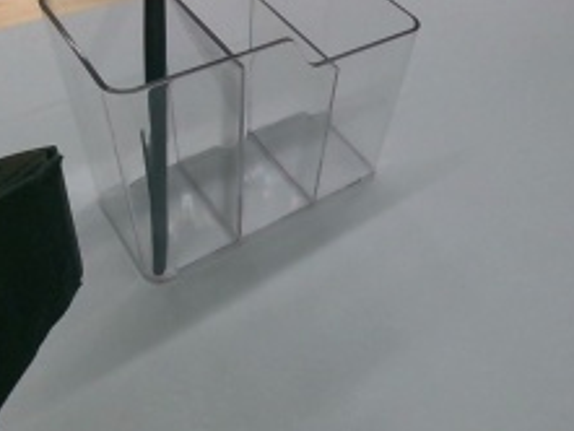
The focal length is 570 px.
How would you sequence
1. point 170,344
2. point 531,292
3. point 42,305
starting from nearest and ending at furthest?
point 42,305
point 170,344
point 531,292

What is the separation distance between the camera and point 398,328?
9.15 inches

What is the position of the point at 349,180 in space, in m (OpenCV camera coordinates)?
(0.030, -0.017, 0.273)

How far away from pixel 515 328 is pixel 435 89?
15.9 centimetres

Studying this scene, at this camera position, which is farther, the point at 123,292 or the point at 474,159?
the point at 474,159

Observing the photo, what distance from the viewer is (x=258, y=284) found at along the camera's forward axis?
0.792ft

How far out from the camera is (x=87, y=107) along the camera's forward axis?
0.622 feet

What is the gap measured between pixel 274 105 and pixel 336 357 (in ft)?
0.330

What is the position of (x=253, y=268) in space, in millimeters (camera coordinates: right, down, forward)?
(-14, 23, 246)

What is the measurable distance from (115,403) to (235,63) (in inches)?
5.02

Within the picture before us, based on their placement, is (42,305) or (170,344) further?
(170,344)

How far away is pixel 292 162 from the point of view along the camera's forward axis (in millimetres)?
231

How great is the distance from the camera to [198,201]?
0.700 feet

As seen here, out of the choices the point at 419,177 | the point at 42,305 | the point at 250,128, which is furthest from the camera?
the point at 419,177

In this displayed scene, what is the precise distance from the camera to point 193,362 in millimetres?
217

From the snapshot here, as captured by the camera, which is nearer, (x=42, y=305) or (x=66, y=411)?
(x=42, y=305)

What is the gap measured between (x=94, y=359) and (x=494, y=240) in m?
0.184

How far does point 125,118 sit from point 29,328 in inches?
3.97

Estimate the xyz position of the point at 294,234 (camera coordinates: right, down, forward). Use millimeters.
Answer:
(4, 9, 259)

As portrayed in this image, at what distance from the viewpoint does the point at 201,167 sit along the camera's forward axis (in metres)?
0.200

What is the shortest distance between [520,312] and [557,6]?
27.5 cm

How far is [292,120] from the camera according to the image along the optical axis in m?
0.211

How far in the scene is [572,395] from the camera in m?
0.217
